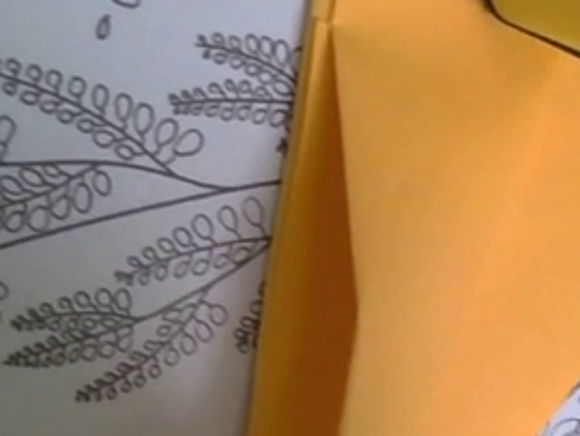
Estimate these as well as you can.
I need to know: is the paper seen at (x=465, y=235) nearer the camera than the spot at (x=110, y=162) is? Answer yes or no. No
I need to know: is the spot at (x=41, y=1) nearer the camera than the spot at (x=578, y=344) is? Answer yes or no. Yes
What's the camera's distance to the spot at (x=310, y=340)? 101 mm
